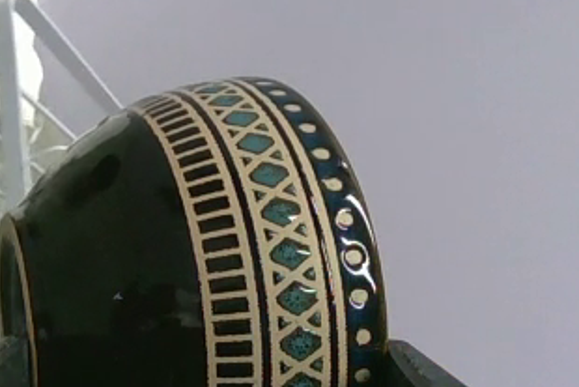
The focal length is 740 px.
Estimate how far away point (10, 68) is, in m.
0.29
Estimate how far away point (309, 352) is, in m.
0.13
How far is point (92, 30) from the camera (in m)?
0.59
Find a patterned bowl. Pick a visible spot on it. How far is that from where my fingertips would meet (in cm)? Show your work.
Where the fingertips would meet: at (204, 355), depth ≈ 14.9 cm
Patterned bowl: at (189, 275), depth ≈ 13.1 cm
Ahead = object depth − fingertip depth = 13.1 − 14.9 = -1.8 cm
Right of the fingertips ≈ -0.2 cm
Down from the fingertips ≈ -1.6 cm
Total distance = √(ahead² + right² + down²) = √((-1.8)² + (-0.2)² + (-1.6)²) = 2.4 cm
